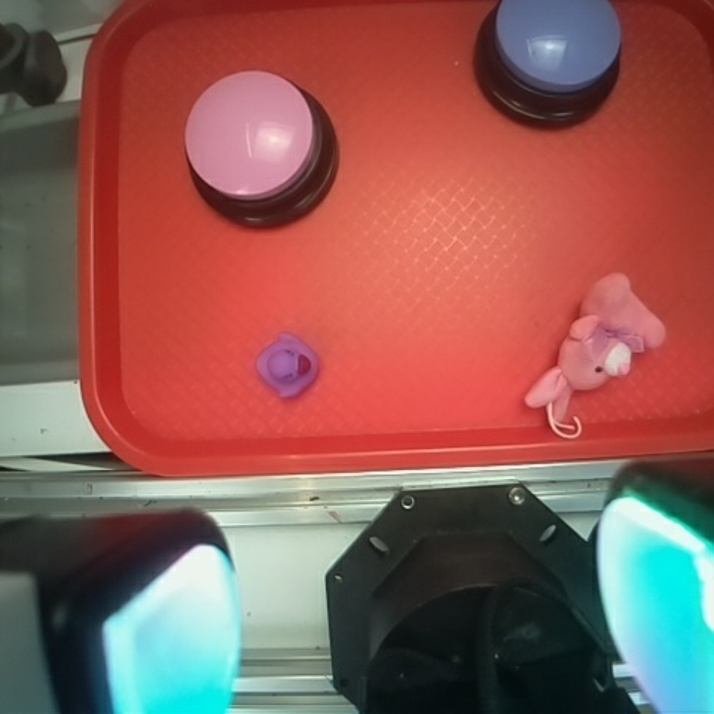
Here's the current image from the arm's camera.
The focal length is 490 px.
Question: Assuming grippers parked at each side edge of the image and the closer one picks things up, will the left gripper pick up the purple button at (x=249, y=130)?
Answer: yes

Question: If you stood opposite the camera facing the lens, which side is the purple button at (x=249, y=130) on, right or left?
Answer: right

